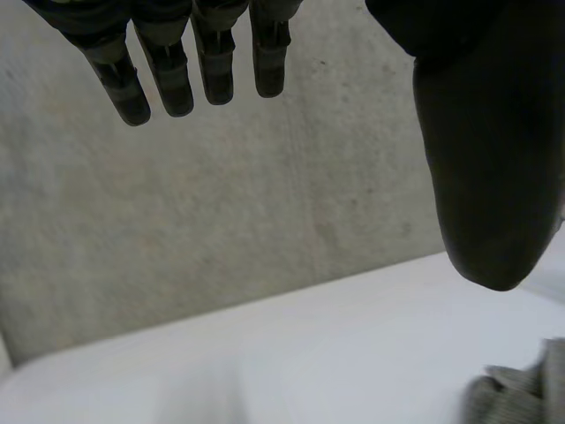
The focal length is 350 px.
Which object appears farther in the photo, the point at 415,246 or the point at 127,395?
the point at 415,246

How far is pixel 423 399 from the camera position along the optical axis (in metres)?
0.354

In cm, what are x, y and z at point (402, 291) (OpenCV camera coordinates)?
(20.8, 13.3, 60.5)

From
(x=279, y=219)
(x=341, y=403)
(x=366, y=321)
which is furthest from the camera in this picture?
(x=279, y=219)

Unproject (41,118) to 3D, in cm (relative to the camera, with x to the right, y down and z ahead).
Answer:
(-39.3, -15.7, 55.9)

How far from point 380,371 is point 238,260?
348 mm

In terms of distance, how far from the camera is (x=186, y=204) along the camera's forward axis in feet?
2.079

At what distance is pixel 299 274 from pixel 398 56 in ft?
1.569

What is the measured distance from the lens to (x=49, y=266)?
0.595 metres

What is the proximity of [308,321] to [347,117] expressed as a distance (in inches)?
15.48

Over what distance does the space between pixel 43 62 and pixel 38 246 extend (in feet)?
0.995

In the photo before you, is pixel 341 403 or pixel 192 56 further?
pixel 192 56

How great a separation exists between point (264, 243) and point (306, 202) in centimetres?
11.6

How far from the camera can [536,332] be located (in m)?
0.448

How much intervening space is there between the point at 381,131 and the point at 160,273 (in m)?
0.514

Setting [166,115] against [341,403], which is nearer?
[341,403]

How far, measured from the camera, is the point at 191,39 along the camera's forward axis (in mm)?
585

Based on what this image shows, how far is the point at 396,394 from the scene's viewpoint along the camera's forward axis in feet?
1.199

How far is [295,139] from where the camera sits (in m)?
0.662

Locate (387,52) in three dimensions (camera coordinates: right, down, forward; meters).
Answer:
(0.204, -0.320, 0.678)

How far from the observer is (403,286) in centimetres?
61.9

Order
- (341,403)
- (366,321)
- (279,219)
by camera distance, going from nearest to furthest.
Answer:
(341,403) → (366,321) → (279,219)

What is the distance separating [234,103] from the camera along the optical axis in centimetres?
62.5
